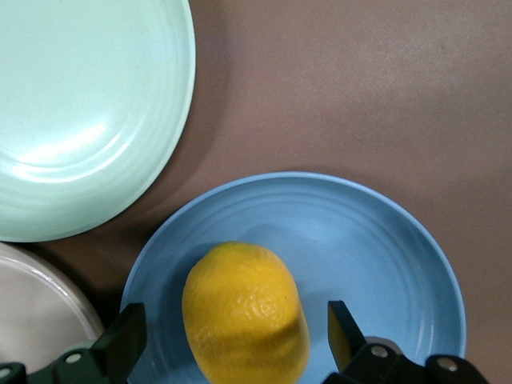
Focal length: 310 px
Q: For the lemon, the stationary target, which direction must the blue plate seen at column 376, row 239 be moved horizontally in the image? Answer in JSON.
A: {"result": "left"}
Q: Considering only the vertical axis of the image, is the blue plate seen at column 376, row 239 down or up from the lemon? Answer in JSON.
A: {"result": "up"}
